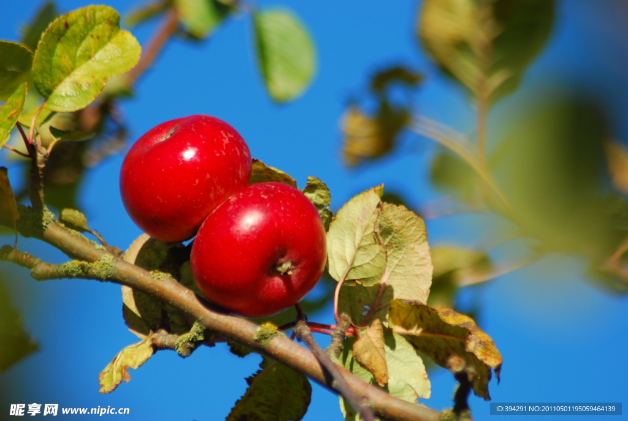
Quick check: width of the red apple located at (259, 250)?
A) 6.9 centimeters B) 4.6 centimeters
A)
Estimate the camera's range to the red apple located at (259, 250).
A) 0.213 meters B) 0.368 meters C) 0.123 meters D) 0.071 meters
B)
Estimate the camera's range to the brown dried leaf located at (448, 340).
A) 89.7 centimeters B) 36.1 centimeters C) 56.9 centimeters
B)
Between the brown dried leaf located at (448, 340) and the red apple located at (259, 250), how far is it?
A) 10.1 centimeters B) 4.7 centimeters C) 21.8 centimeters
A)
